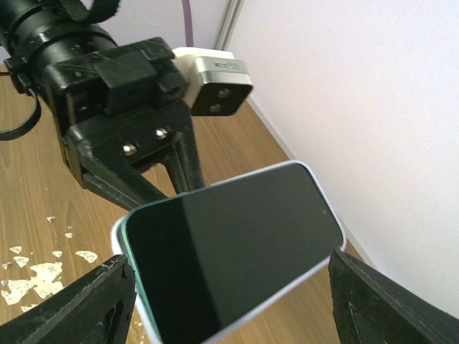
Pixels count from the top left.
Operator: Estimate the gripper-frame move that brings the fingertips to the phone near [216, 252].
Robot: 8 mm to the left / 30 mm down / 42 mm forward
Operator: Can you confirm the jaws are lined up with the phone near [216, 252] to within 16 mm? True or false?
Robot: false
